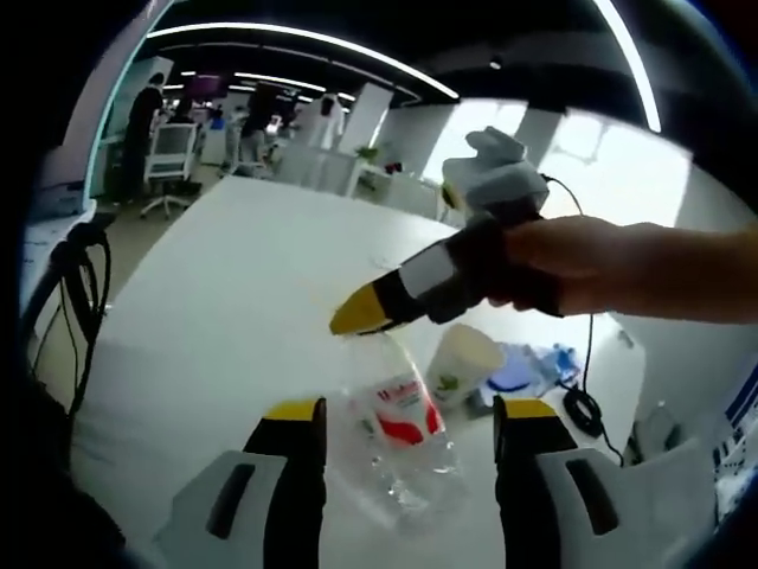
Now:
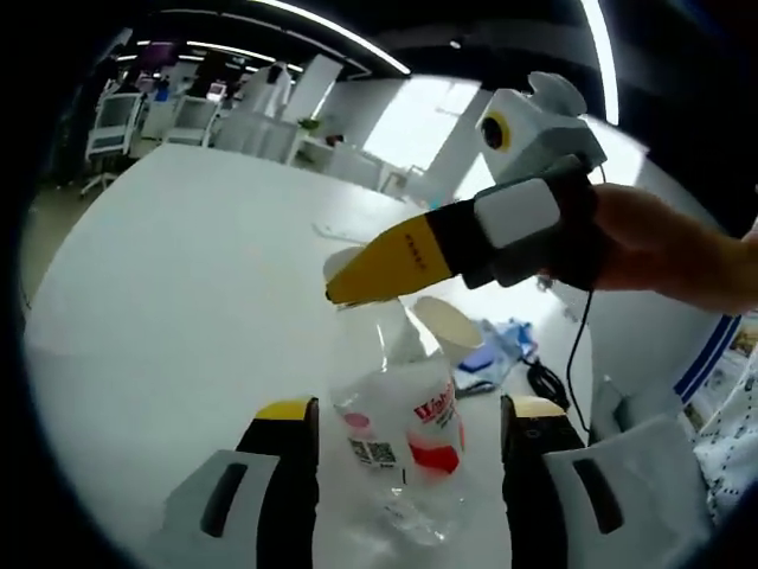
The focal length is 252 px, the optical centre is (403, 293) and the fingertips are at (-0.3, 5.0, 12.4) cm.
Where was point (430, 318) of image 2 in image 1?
[459, 343]
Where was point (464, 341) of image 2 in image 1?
[485, 363]
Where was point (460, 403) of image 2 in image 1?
[484, 418]
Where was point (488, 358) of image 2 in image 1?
[524, 381]
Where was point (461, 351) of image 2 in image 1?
[483, 372]
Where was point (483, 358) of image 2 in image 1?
[518, 380]
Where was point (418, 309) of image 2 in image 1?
[449, 336]
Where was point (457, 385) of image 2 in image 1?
[484, 401]
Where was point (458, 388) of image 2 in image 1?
[486, 405]
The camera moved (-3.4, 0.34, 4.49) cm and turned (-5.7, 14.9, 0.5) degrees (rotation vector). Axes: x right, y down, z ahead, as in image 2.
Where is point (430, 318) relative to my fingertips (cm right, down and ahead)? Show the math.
Match in image 1: (459, 343)
Lens distortion: small
With the camera's turn undone = (459, 343) rotated by (5.7, -14.9, -0.5) degrees = (393, 316)
Shift in x = 393 - 430 = -37 px
Pixels from centre = 393 - 403 = -10 px
Depth = (focal length * move right - pixels from centre * move ahead) / shift = (252 * (-3.4) - (-10) * 4.49) / (-37) = (-856.8 - (-44.9)) / (-37) = -811.9 / (-37) = 21.9 cm
Right of the camera = (x - centre x) * depth / focal length = (430 - 403) * 21.9 / 252 = 2.3 cm
Down from the camera = (y - centre y) * depth / focal length = (318 - 293) * 21.9 / 252 = 2.2 cm
From the fingertips = (right, down, depth) - fingertips = (2.3, 2.2, 21.9) - (-0.3, 5.0, 12.4) = (2.6, -2.8, 9.5) cm
Is that point where the fingertips would close? no
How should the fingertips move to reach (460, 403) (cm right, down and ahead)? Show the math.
Match in image 1: (484, 418)
Lens distortion: too large to triangulate
Estimated depth ~ 25.5 cm
Right of the camera ~ 6.3 cm
Down from the camera ~ 12.2 cm
From the fingertips = (right, down, depth) - fingertips = (6.3, 12.2, 25.5) - (-0.3, 5.0, 12.4) = (6.6, 7.2, 13.1) cm
Is that point where the fingertips would close? no
